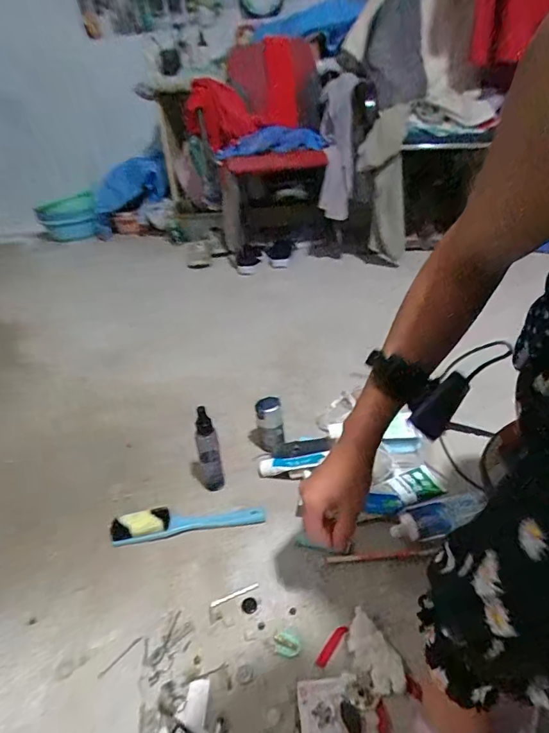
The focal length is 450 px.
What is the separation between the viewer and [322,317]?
1.669 meters

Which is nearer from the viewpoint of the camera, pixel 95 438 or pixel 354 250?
pixel 95 438

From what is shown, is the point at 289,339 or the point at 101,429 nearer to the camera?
the point at 101,429

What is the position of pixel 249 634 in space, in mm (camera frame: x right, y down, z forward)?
(-29, 318, 532)

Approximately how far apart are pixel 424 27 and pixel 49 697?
2.221m

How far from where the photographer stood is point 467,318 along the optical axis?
1.428 feet

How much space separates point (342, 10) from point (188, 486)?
248.6cm

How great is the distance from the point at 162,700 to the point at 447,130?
1767mm

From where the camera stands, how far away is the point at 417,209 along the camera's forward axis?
1.688 metres

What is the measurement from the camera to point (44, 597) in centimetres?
60.5

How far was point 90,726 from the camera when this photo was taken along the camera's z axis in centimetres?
46.6

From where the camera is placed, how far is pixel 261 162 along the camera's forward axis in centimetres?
174.3

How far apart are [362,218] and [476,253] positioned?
136.2 centimetres

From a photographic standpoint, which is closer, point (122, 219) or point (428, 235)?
point (428, 235)

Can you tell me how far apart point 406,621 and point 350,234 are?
147.2 centimetres

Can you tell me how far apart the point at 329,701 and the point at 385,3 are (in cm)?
228.4

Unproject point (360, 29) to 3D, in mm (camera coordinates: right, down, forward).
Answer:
(403, -1573, 2089)

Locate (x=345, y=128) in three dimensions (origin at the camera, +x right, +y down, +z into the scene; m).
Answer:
(0.259, -0.868, 1.635)

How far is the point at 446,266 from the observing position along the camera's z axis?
0.414 m

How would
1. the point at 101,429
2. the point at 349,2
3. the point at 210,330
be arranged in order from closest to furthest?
the point at 101,429, the point at 210,330, the point at 349,2

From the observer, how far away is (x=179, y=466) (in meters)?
0.817

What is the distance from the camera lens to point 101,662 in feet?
1.708

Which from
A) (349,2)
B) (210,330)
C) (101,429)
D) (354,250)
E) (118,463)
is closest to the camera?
(118,463)
